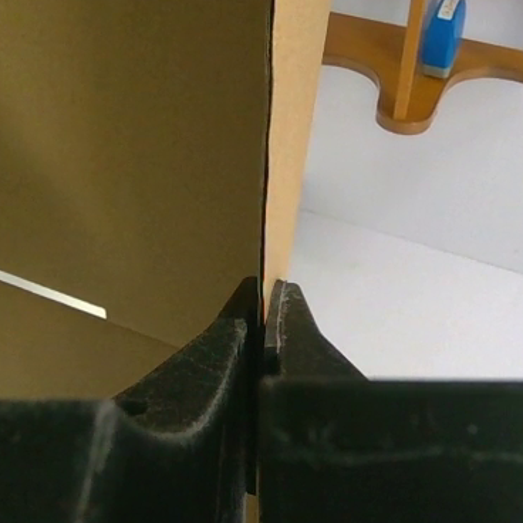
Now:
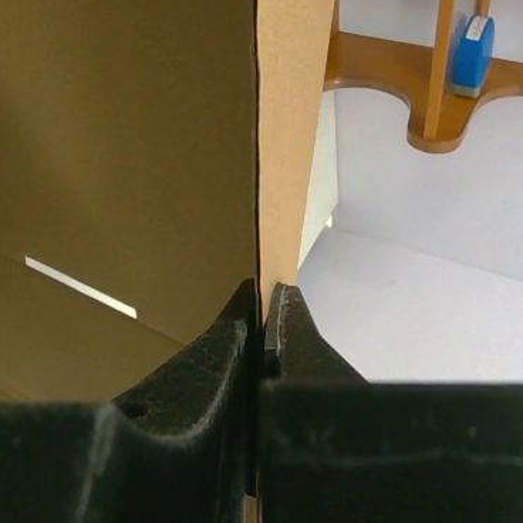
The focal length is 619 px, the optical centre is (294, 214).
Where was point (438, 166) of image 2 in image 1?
[406, 147]
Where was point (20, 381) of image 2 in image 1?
out of view
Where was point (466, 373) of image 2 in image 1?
[429, 354]
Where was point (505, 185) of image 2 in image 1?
[471, 167]
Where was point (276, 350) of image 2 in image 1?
on the gripper
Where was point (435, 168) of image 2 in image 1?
[403, 149]
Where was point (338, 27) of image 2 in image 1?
hidden
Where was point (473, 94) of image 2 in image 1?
[443, 75]
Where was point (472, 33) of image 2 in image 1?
[444, 12]
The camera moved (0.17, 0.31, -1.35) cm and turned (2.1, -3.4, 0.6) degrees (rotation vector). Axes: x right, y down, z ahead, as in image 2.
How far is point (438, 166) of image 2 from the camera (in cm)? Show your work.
Match in image 1: (406, 147)
Lens distortion: small
With the camera's turn undone = (406, 147) rotated by (-2.1, 3.4, -0.6) degrees = (443, 168)
Disparity in x = 443 − 438 = 5 px, too small to triangulate
Depth ≈ 70.0 cm
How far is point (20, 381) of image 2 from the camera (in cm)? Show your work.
Match in image 1: out of view, so can't triangulate
Depth ≈ 25.1 cm
